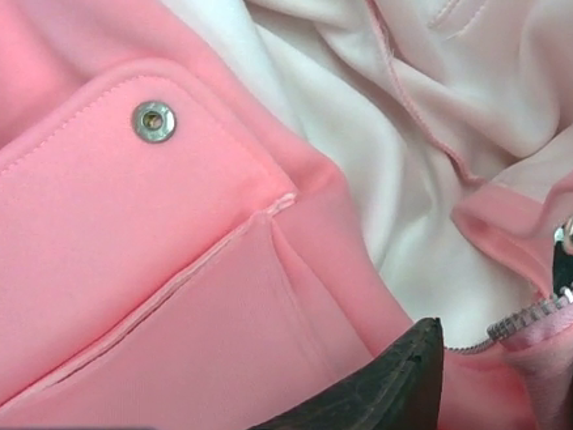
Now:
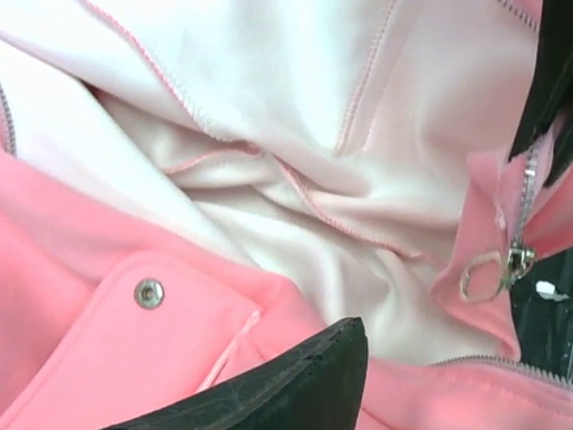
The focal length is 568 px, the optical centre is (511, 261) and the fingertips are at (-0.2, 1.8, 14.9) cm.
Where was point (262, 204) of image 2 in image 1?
[321, 52]
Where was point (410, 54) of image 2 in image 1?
out of view
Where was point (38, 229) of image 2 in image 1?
out of view
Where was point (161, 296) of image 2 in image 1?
[171, 130]
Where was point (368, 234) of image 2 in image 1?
[439, 135]
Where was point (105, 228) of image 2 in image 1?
[126, 10]
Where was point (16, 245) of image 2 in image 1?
out of view
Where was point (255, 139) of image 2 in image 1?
out of view
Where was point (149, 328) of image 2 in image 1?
[142, 169]
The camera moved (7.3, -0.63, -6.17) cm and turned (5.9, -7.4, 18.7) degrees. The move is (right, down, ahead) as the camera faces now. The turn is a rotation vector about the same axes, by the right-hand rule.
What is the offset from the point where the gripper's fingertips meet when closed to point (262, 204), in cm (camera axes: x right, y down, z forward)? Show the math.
In image 1: (321, 52)
Lens distortion: small
Corrected for the turn = (321, 52) rotated by (-5.9, 7.4, -18.7) degrees = (359, 177)
Shift in x = 359 − 262 = 97 px
Pixels from centre = 359 − 511 = -152 px
Depth = (focal length × move right − pixels from centre × move ahead) / shift = (568 × 7.3 − (-152) × (-6.17)) / 97 = (4146.4 − 937.84) / 97 = 3208.56 / 97 = 33.1 cm
Right of the camera = (x − centre x) × depth / focal length = (262 − 511) × 33.1 / 568 = -14.5 cm
Down from the camera = (y − centre y) × depth / focal length = (204 − 261) × 33.1 / 568 = -3.3 cm
From the fingertips = (right, down, depth) − fingertips = (-14.5, -3.3, 33.1) − (-0.2, 1.8, 14.9) = (-14.3, -5.1, 18.2) cm
If I closed now, would that point be between the fingertips? no
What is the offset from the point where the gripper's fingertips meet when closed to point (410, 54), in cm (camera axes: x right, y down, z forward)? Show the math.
In image 1: out of view, so can't triangulate
Depth by eye ≈ 33.3 cm
Right of the camera ≈ -6.0 cm
Down from the camera ≈ -12.3 cm
From the fingertips = (right, down, depth) − fingertips = (-6.0, -12.3, 33.3) − (-0.2, 1.8, 14.9) = (-5.8, -14.1, 18.4) cm
If I closed now, would that point be between the fingertips? no
